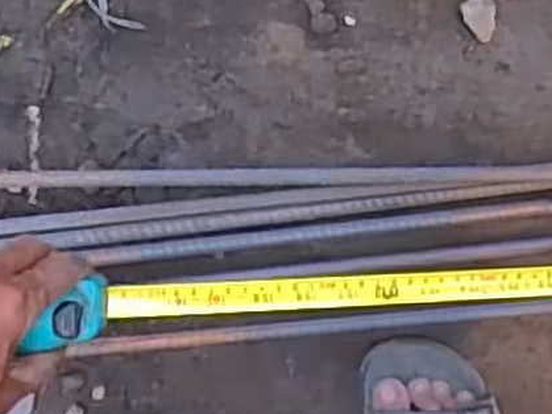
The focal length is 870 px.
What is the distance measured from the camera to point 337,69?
0.737 meters

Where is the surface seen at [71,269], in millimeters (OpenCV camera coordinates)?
(-108, 32, 475)

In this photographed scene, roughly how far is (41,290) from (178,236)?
295 mm

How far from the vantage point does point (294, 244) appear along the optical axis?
2.478 feet

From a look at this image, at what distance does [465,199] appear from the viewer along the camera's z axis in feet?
2.435

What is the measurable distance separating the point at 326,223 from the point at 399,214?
0.064m

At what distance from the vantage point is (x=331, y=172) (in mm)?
748

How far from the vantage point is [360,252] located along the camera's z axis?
29.98 inches

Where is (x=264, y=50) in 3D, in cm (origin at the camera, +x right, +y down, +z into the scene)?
(-1.0, -13.3, 72.9)

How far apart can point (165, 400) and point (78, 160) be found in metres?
0.217

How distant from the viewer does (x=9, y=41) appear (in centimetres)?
71.3

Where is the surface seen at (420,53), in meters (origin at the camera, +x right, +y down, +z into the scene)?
(0.127, -0.134, 0.744)

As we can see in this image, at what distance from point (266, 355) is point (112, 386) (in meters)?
0.132

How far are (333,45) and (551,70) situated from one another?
7.73 inches

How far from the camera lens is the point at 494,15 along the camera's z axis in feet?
2.373

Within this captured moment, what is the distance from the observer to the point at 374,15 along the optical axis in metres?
0.732

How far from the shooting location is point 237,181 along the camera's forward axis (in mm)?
748

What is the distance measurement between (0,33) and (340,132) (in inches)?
11.53
